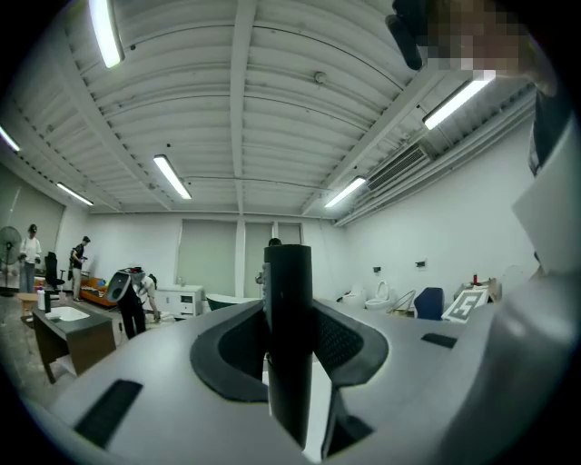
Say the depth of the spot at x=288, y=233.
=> about 13.3 feet
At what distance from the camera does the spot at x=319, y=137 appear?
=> about 5.3 feet
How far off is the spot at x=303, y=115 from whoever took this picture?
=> about 4.3 feet
